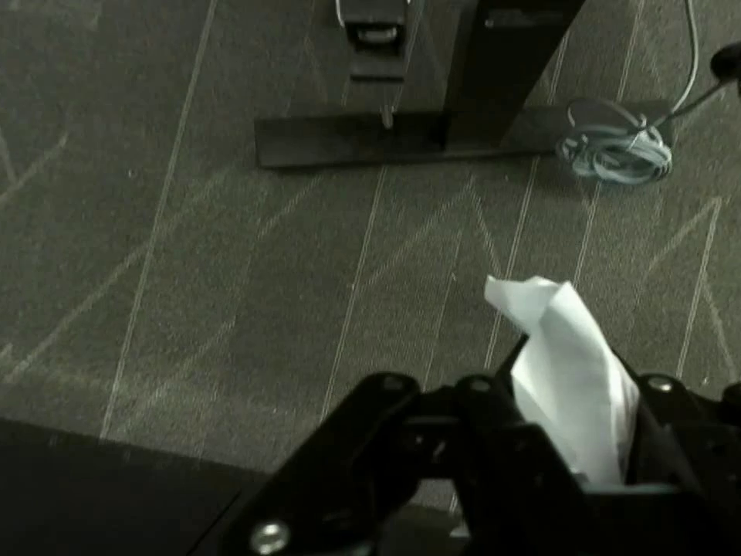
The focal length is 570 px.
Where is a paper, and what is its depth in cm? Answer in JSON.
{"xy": [576, 392], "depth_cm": 12.1}
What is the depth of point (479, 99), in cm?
61.6
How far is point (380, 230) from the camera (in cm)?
87.4
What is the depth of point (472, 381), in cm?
13.0
